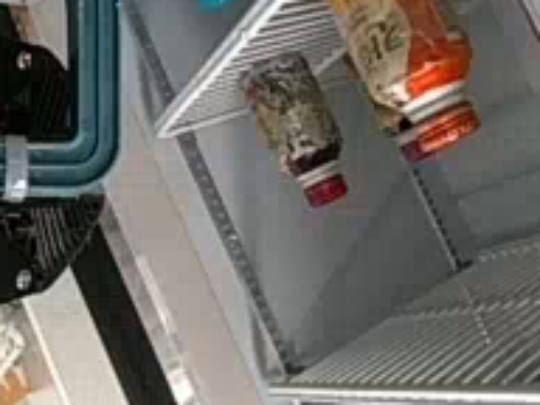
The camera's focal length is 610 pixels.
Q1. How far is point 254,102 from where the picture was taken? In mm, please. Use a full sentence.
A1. The photo places point 254,102 at a depth of 540 mm.

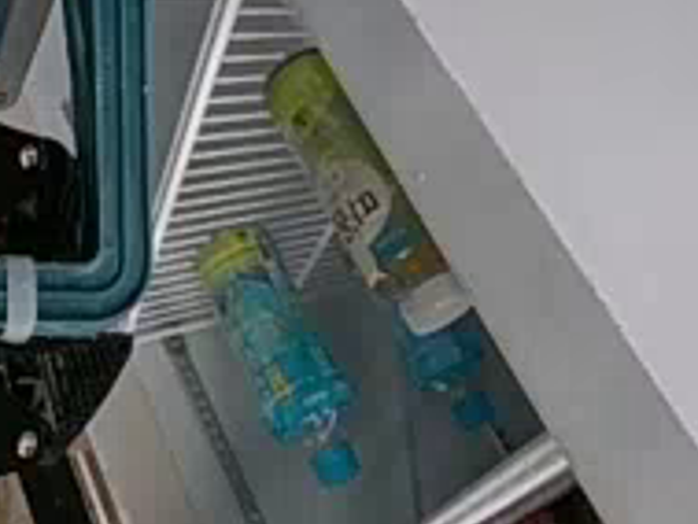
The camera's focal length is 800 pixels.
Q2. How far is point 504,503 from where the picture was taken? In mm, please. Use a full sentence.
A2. The photo places point 504,503 at a depth of 336 mm.

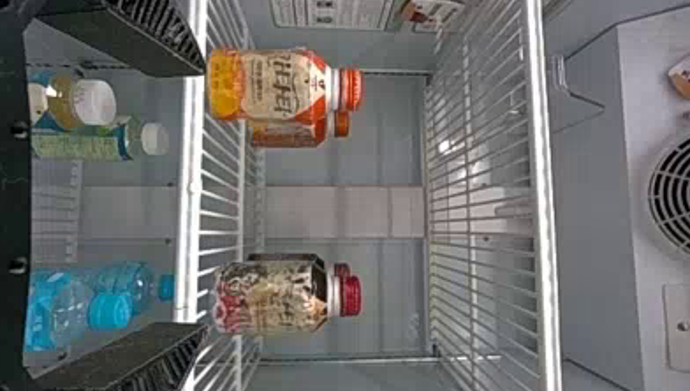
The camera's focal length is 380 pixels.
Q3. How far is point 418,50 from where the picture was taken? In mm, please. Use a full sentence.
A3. The photo places point 418,50 at a depth of 572 mm.

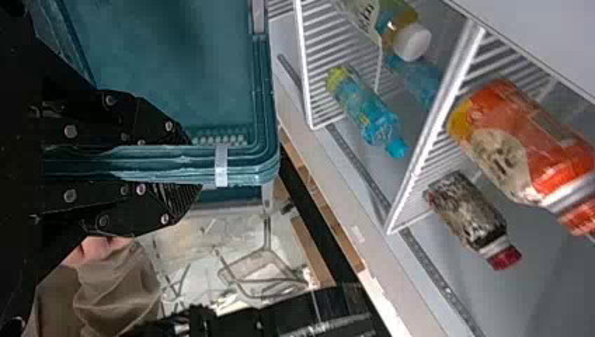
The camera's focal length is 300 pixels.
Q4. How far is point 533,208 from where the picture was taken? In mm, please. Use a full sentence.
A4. The photo places point 533,208 at a depth of 574 mm.

